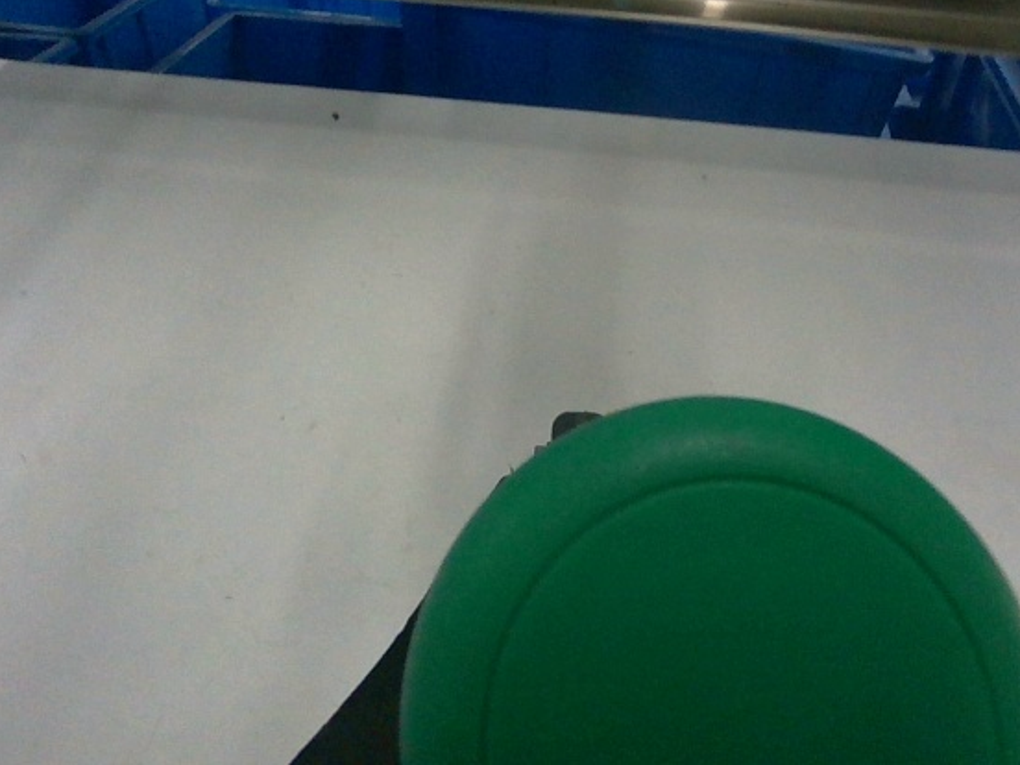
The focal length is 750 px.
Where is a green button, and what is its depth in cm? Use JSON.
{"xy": [727, 601], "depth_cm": 6.4}
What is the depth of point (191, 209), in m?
0.377
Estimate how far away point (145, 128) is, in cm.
41.8
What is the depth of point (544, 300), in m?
0.342
